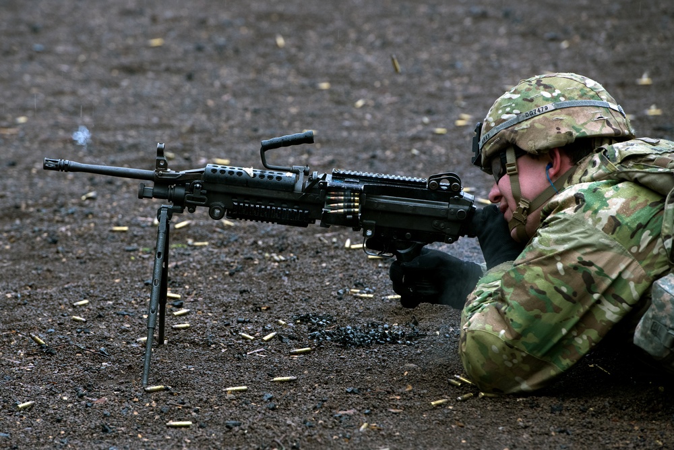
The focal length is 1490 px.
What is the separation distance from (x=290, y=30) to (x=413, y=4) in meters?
2.94

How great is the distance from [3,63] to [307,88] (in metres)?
5.46

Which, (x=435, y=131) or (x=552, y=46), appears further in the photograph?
(x=552, y=46)

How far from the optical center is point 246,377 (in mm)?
8906

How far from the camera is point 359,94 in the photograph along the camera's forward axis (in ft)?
69.3

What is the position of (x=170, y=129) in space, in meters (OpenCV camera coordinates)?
(-2.13, -1.22, 19.11)

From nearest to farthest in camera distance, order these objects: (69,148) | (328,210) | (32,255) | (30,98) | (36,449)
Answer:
(36,449) < (328,210) < (32,255) < (69,148) < (30,98)

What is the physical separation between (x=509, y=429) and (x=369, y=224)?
7.22ft

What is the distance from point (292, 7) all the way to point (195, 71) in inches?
204

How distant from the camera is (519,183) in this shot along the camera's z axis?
27.2 feet

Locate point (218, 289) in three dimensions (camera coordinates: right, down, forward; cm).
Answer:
(-92, 51, 1162)

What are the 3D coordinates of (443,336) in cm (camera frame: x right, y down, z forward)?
(71, 74, 994)

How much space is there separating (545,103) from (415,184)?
4.20 feet

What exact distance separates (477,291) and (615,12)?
17.4 m

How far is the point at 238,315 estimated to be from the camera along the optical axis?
1074 centimetres

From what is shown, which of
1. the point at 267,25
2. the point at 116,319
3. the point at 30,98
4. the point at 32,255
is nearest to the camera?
the point at 116,319

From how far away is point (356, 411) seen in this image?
7.91 m

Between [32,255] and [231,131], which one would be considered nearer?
[32,255]

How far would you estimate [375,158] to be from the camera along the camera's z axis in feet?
55.9

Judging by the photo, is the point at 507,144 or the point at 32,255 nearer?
the point at 507,144

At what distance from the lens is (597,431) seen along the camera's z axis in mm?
7230

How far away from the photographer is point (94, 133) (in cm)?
1887

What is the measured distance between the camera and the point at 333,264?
492 inches
